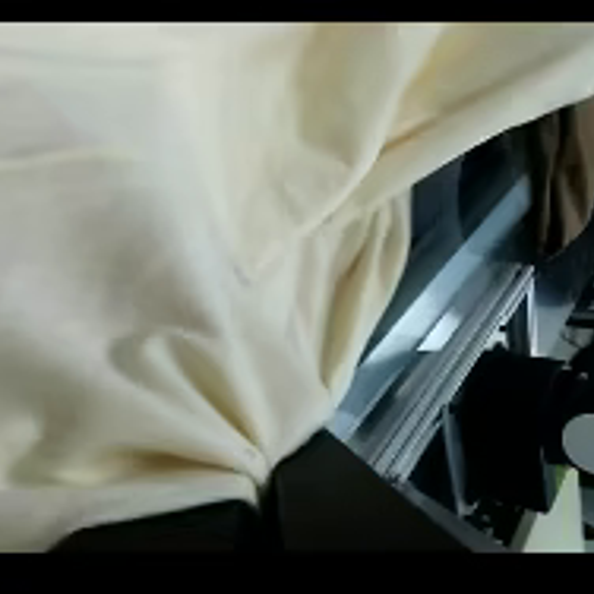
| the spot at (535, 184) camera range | 814 mm |
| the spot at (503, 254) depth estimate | 778 mm |
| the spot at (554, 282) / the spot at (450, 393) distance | 350 mm |
